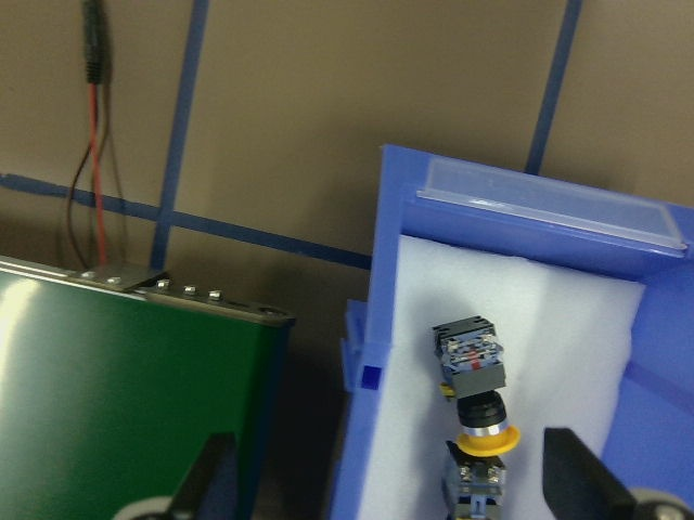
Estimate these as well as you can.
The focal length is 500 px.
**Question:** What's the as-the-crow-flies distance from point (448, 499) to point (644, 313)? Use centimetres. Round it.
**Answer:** 17cm

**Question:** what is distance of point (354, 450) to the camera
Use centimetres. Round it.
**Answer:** 22cm

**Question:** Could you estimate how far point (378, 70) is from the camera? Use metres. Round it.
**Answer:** 0.33m

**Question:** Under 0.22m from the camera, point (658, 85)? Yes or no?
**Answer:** no

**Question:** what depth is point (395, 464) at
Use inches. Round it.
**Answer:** 13in

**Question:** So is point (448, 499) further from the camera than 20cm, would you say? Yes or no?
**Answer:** yes

